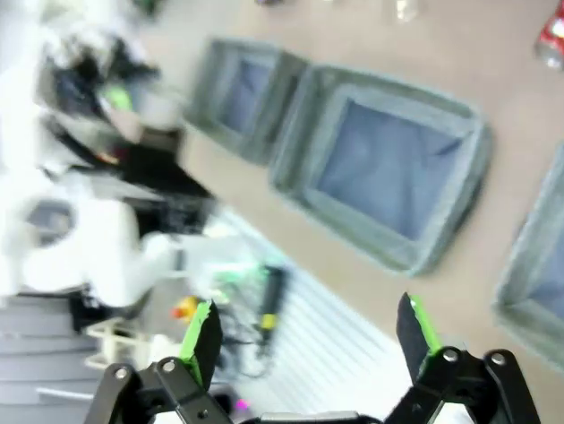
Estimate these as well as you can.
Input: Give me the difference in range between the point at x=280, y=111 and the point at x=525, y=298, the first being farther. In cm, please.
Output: about 29.0 cm
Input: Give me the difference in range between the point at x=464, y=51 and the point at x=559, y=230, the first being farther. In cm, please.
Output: about 10.7 cm
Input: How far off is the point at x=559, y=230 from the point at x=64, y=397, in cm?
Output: about 376.8 cm
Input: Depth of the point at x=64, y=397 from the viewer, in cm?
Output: about 239.9 cm
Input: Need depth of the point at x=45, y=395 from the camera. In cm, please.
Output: about 226.2 cm
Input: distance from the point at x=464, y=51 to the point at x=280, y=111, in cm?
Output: about 33.9 cm
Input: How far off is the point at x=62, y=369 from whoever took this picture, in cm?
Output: about 250.4 cm
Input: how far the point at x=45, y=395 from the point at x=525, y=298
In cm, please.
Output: about 371.3 cm
